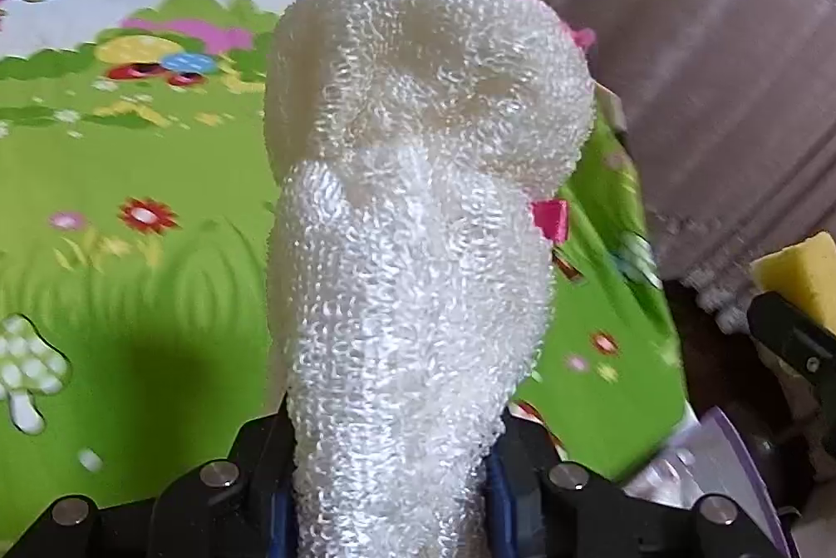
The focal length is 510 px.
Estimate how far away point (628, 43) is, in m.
0.677
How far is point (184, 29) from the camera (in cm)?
48.8
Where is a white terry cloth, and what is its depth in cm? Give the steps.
Position in the image: (429, 97)
Edges: (270, 324), (532, 361)
Apparent size = √((532 - 270)² + (361 - 324)²) = 265 px
Physical size ≈ 5.1 cm
Depth = focal length · physical size / apparent size = 510 · 5.1 / 265 = 9.8 cm
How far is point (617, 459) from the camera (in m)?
0.363
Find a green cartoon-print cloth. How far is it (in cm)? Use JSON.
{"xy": [4, 225], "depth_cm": 26.8}
